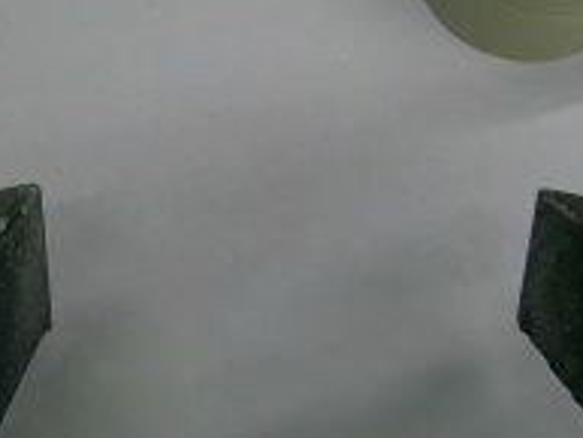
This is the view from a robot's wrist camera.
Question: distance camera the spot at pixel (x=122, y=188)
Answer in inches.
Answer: 4.8

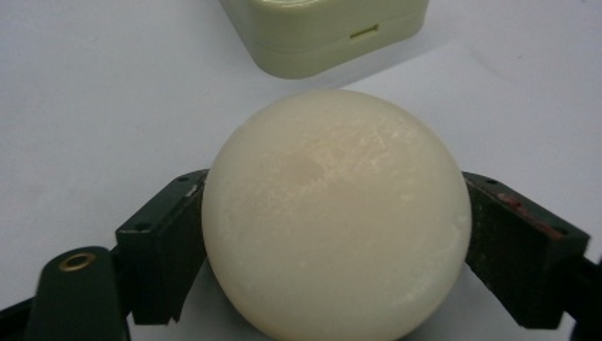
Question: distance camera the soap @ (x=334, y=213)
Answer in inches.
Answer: 2.6

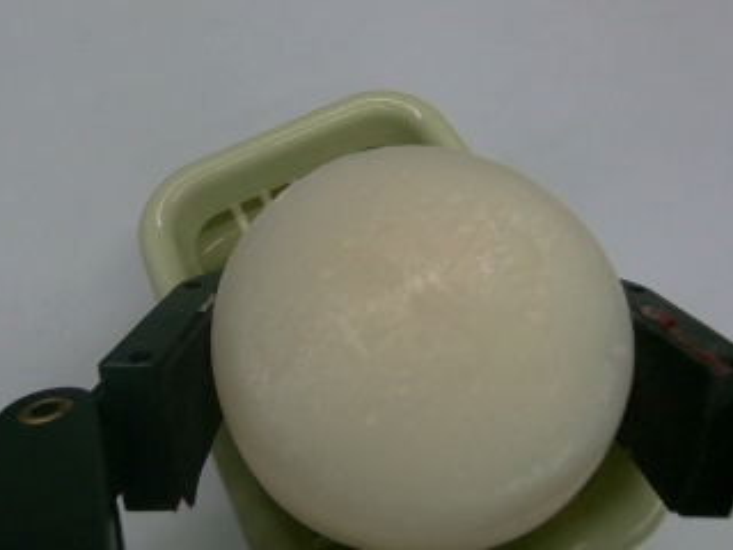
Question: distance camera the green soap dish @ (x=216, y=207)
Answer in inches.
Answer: 5.2

